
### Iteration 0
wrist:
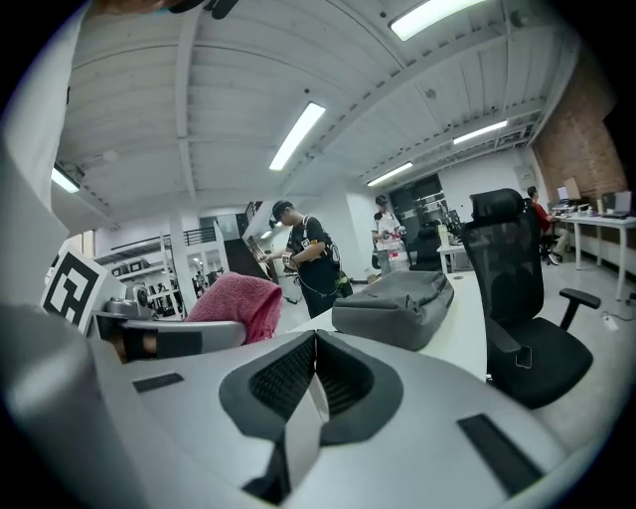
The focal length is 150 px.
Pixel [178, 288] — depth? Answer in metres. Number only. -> 2.11

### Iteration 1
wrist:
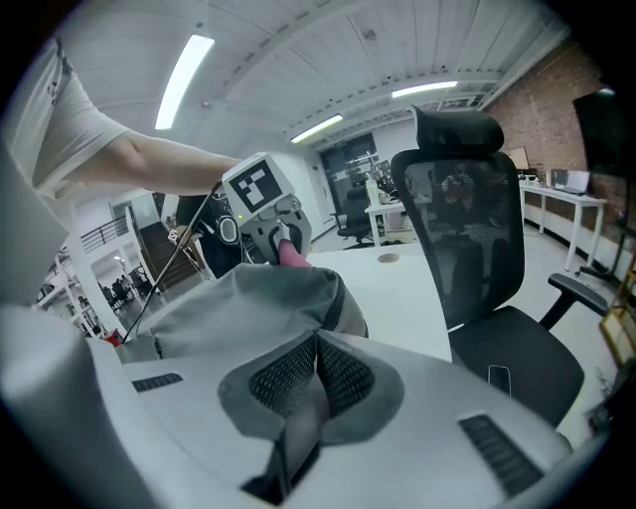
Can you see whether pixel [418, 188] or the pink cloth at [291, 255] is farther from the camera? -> pixel [418, 188]
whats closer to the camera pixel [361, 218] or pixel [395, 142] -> pixel [361, 218]
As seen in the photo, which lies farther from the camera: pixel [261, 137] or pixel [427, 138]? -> pixel [261, 137]

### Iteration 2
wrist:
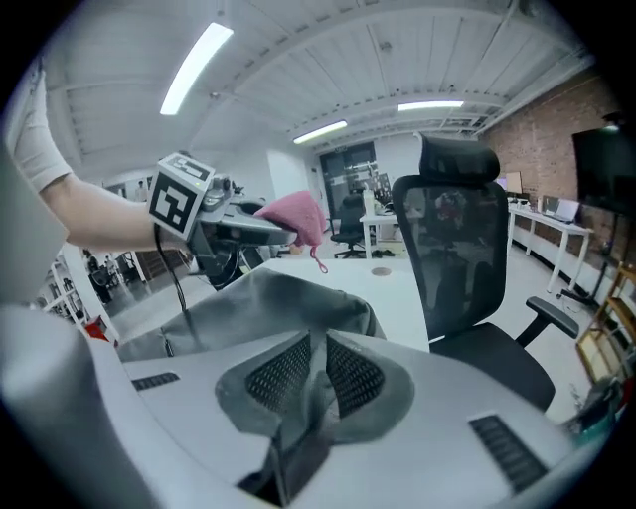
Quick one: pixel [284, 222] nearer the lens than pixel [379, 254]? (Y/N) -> Y
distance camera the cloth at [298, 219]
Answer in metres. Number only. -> 0.20
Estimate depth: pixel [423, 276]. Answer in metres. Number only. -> 0.37
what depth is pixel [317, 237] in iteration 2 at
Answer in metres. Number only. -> 0.22
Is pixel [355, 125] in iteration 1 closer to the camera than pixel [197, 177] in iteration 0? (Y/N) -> N
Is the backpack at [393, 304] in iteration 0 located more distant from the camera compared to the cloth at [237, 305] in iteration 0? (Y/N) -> Y
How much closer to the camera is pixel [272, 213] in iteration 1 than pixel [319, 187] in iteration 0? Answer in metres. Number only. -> 3.74
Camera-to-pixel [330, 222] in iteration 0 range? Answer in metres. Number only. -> 4.09
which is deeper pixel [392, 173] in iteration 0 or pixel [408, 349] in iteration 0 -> pixel [392, 173] in iteration 0
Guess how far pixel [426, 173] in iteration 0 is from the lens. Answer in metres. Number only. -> 3.45
